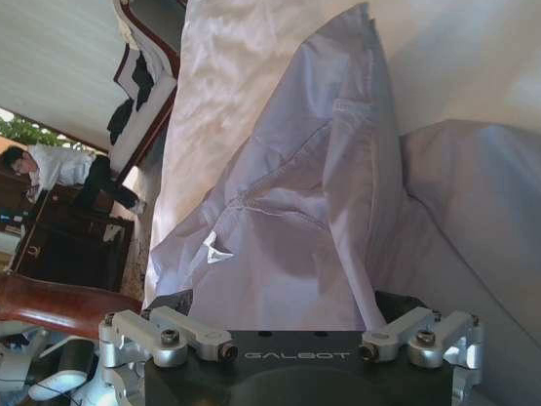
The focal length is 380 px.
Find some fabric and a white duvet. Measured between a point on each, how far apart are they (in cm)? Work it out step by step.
Fabric: at (99, 182), depth ≈ 342.3 cm
White duvet: at (483, 46), depth ≈ 26.6 cm
Offset across the image ≈ 165.1 cm
Depth offset = 342.3 − 26.6 = 315.7 cm
Straight-line distance = √(offset across the image² + depth offset²) = √(165.1² + 315.7²) = 356.3 cm
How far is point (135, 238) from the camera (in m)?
3.387
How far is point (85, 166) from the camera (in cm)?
351.5
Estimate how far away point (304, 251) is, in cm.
29.8
